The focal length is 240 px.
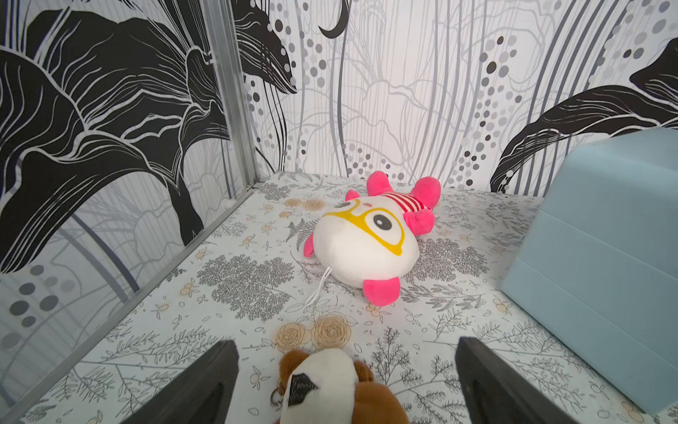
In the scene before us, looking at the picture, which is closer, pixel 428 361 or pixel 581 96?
pixel 428 361

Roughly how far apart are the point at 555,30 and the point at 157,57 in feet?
1.93

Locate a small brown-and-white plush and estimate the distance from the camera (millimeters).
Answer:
(322, 384), 172 millimeters

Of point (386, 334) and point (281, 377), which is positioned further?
point (386, 334)

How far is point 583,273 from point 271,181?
1.582 feet

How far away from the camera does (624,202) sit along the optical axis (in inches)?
6.78

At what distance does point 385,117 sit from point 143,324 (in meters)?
0.46

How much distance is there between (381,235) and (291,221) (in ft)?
0.62

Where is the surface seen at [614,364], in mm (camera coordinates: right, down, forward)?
(225, 117, 197)

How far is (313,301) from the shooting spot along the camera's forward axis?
0.870 ft

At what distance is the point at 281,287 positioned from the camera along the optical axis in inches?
11.31

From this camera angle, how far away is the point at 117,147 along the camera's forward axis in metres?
0.29

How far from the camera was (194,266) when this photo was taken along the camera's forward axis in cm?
31.0

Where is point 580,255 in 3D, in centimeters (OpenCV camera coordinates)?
(20.1, 3.3, 20.2)

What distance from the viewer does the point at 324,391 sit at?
0.17m

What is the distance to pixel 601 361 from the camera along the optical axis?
20.5 cm

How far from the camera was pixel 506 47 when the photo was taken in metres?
0.39

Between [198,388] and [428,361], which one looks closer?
[198,388]

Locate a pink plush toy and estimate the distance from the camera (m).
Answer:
(367, 239), 0.249 m
